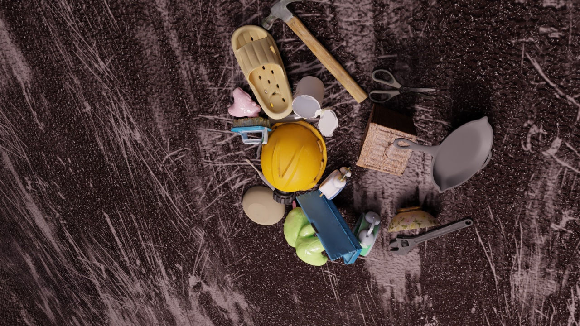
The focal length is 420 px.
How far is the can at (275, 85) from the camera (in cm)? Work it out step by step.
Edges: (273, 64), (273, 106)
True span ~ 11.4 cm
Apparent span = 106 - 64 = 42 px
Depth = focal length * true span / apparent span = 420 * 11.4 / 42 = 114.0 cm
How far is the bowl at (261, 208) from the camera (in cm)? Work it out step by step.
Edges: (242, 205), (284, 205)
True span ~ 14.4 cm
Apparent span = 284 - 242 = 42 px
Depth = focal length * true span / apparent span = 420 * 14.4 / 42 = 144.0 cm
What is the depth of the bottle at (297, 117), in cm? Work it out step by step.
Edges: (269, 121), (334, 112)
True span ~ 18.5 cm
Apparent span = sqrt((334 - 269)**2 + (121 - 112)**2) = 66 px
Depth = focal length * true span / apparent span = 420 * 18.5 / 66 = 117.7 cm
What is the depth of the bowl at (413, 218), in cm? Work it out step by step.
Edges: (387, 230), (439, 223)
True span ~ 15.1 cm
Apparent span = sqrt((439 - 387)**2 + (230 - 223)**2) = 52 px
Depth = focal length * true span / apparent span = 420 * 15.1 / 52 = 122.0 cm
